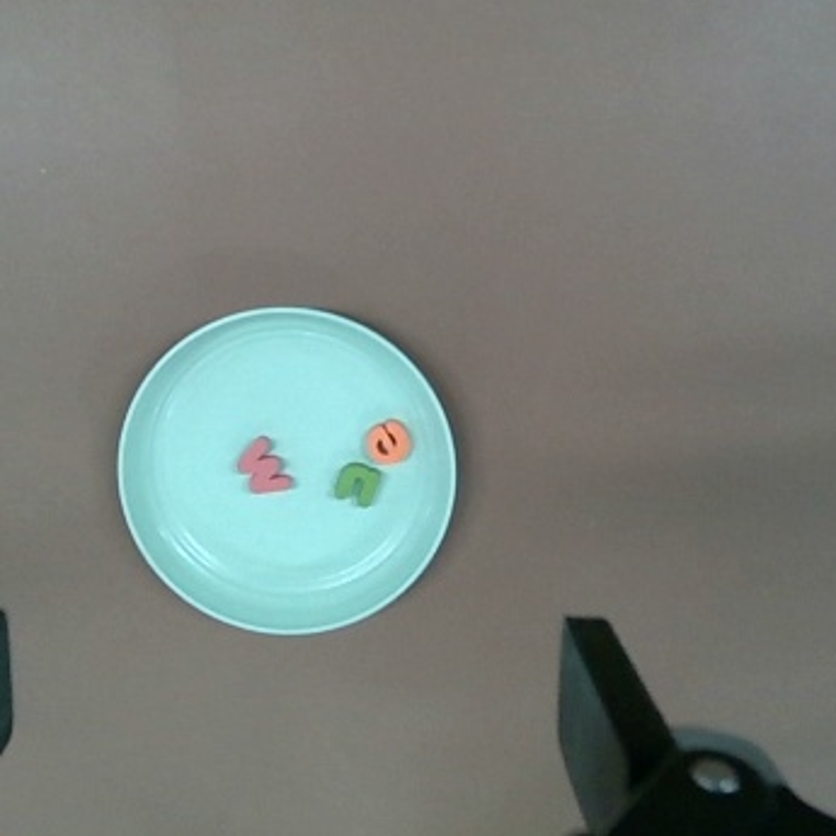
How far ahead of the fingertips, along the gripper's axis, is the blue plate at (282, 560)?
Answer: 398 millimetres in the pointing direction.
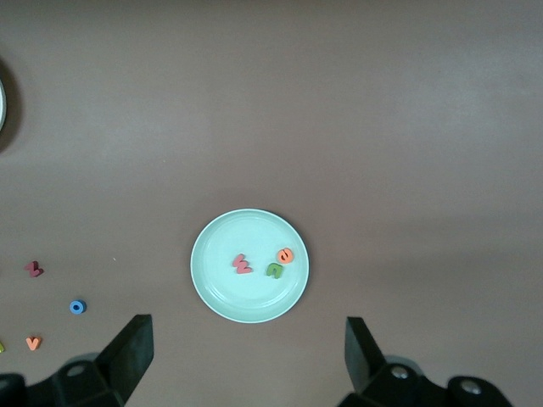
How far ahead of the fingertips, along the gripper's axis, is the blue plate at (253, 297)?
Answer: 397 millimetres in the pointing direction.
